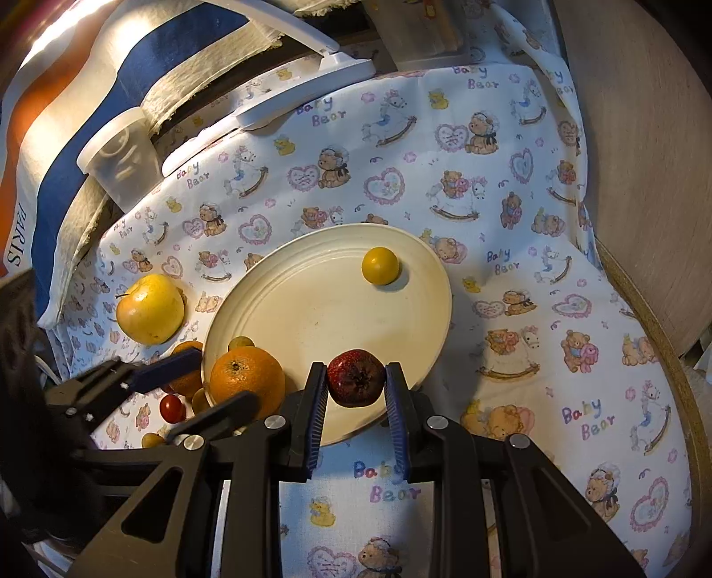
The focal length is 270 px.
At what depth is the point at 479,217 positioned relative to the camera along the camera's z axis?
0.684ft

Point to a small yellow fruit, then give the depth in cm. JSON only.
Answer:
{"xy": [379, 266], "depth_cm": 20.0}

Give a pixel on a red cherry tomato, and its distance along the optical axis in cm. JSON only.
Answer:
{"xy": [171, 408], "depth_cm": 18.1}

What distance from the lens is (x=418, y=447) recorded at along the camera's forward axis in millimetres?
71

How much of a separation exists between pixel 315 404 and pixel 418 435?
0.037 metres

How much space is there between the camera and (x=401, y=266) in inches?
8.34

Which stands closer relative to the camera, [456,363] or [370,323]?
[456,363]

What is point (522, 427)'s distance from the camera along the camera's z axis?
0.124 m

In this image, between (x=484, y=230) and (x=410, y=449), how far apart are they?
19.9 centimetres

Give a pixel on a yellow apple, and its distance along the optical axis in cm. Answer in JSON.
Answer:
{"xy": [150, 309], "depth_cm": 23.7}

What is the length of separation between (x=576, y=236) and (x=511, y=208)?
0.083 m

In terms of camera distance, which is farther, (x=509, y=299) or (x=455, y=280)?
(x=455, y=280)

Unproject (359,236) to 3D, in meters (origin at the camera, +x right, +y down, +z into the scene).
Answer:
(0.003, -0.056, 0.240)

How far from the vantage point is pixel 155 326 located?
0.245m

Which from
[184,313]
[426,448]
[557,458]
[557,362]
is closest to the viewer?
[426,448]

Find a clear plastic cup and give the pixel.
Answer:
(123, 156)

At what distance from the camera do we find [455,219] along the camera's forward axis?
217mm

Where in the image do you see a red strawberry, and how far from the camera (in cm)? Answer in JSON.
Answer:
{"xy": [356, 378], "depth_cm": 11.0}

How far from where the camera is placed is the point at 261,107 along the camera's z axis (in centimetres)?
15.8

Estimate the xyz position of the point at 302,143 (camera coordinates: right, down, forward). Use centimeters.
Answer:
(-4.4, -12.9, 19.6)

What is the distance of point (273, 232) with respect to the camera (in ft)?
0.842

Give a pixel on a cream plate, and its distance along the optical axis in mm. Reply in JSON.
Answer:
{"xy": [321, 311], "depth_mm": 215}

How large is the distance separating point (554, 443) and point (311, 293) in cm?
21.3
